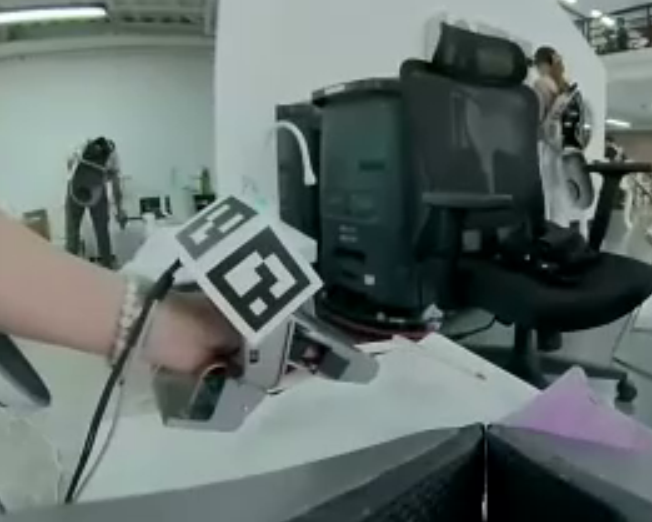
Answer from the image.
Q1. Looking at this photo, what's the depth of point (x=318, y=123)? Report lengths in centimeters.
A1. Around 176.7 cm

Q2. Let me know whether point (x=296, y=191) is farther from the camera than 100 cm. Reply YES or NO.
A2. YES

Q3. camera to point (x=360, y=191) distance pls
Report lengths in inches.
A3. Around 58.5 in

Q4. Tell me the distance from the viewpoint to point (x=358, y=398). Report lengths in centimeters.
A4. Around 38.3 cm

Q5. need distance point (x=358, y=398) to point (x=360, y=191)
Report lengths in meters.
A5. Around 1.180 m

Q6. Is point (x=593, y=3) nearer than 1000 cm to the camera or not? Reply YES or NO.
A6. YES

